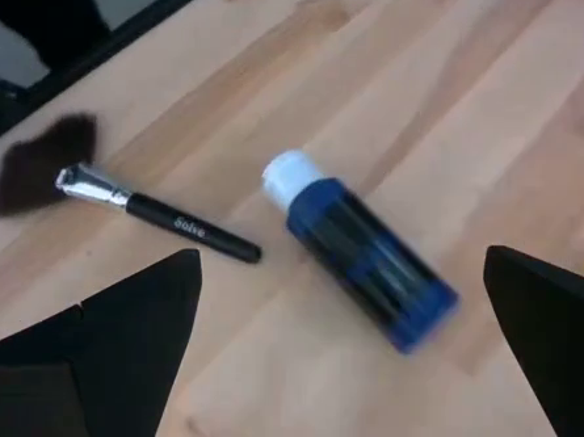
- left/right distance from the fingertips to the white cap at 292,177
[mm] A rough figure will do.
= left 20
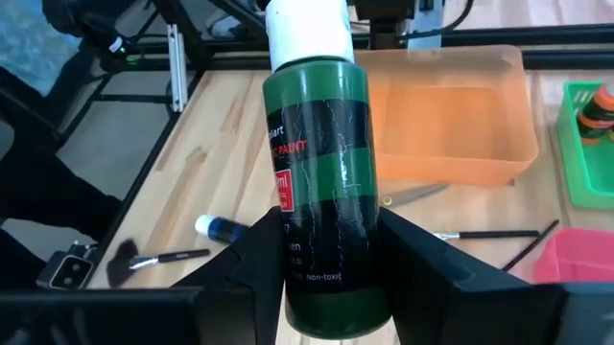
- left/right distance from the fingertips to the green paint bottle at 321,182
[mm] A rough figure will do.
= left 6
